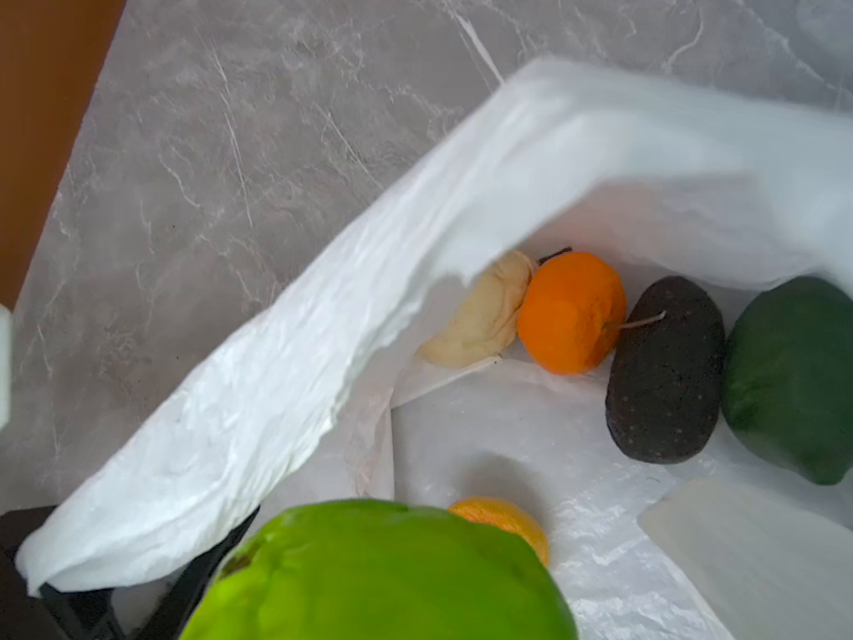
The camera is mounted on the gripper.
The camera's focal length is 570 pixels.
**Question:** Suppose the orange at pixel (572, 312) gets bumped rightward in the photo. Does that move it toward the centre?
**Answer:** no

**Question:** If the black avocado were nudged slightly leftward in the image, would it get farther sideways from the dark green fruit at pixel (804, 377)?
**Answer:** yes

**Question:** If the robot turned its wrist camera as little as possible so that the orange at pixel (572, 312) just slipped out of view, would it turn left or right?
**Answer:** left

**Question:** Suppose the black avocado is rotated so it points at the dark green fruit at pixel (804, 377). Does it then point right or left in the camera's view?
**Answer:** right

